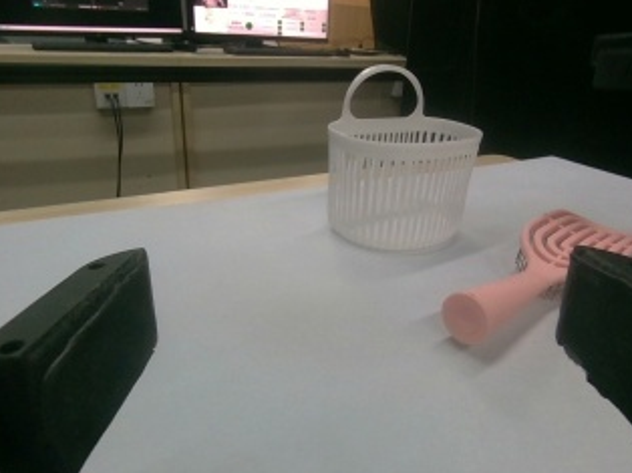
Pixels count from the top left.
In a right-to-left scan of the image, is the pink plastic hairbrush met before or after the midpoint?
Before.
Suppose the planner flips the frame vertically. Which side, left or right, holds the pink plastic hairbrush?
Right.
